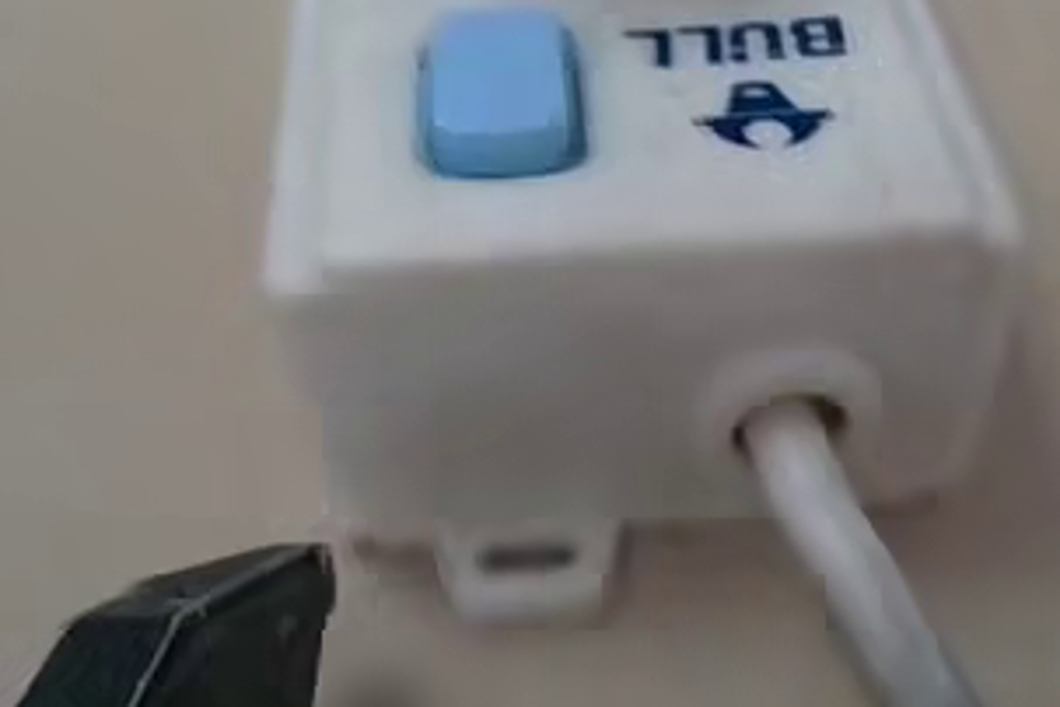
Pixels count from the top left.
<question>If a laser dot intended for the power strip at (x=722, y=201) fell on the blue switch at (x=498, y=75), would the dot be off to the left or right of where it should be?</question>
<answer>Left.</answer>
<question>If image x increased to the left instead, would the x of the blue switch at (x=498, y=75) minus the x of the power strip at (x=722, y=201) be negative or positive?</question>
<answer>Positive.</answer>
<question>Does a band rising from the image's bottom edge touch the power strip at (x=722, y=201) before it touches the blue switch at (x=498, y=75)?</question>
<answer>Yes.</answer>
